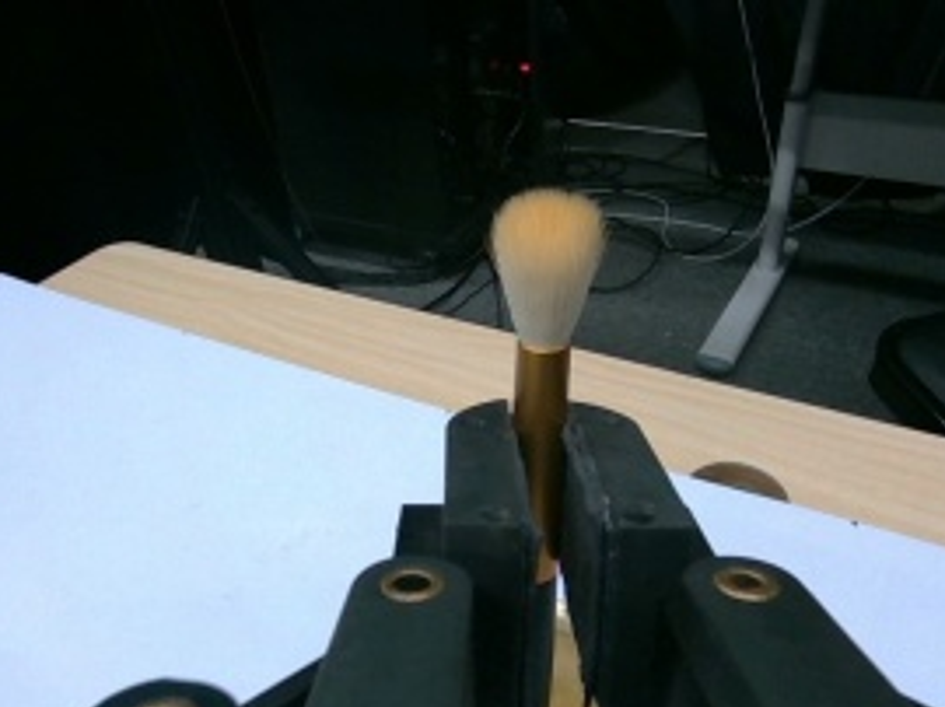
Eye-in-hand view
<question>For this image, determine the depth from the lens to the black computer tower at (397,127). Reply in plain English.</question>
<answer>That's 151.9 centimeters.</answer>
